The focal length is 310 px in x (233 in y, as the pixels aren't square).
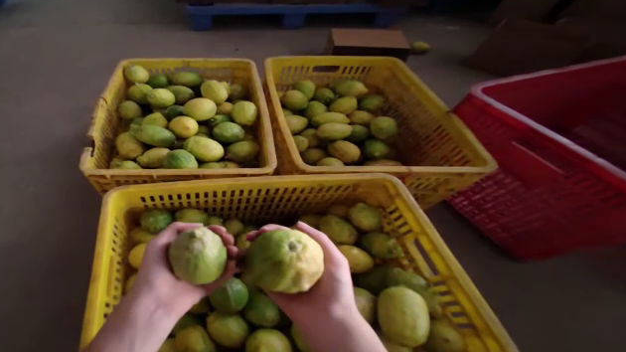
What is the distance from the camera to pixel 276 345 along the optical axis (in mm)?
437

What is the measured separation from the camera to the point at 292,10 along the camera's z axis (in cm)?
141.5

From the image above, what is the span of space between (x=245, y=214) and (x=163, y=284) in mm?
389

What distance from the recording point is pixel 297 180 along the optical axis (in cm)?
55.7

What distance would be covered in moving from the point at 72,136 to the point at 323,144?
0.755m

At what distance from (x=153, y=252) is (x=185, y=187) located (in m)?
0.259

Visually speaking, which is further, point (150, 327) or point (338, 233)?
point (338, 233)

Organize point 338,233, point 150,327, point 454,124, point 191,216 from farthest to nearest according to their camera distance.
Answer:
point 454,124 → point 338,233 → point 191,216 → point 150,327

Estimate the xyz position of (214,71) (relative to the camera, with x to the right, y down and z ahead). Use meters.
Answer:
(-0.255, -0.375, 0.810)

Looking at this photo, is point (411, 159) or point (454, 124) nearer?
point (454, 124)

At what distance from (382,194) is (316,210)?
136 millimetres

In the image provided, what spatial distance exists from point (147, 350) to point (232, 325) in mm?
260

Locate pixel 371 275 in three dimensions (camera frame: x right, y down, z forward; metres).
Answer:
(0.087, 0.219, 0.592)

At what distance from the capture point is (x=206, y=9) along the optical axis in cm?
129.6

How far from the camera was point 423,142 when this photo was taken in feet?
2.824

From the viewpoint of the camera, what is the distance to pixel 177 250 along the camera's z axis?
25.0 cm

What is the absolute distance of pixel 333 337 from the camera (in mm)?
273

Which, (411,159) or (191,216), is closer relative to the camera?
(191,216)

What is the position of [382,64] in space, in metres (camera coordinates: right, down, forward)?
(0.166, -0.381, 0.915)

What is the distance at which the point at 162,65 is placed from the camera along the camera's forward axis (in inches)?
28.41

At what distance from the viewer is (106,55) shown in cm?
117.3

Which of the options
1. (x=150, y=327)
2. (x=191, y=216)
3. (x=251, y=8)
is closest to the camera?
(x=150, y=327)

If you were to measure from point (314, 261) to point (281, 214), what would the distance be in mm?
406
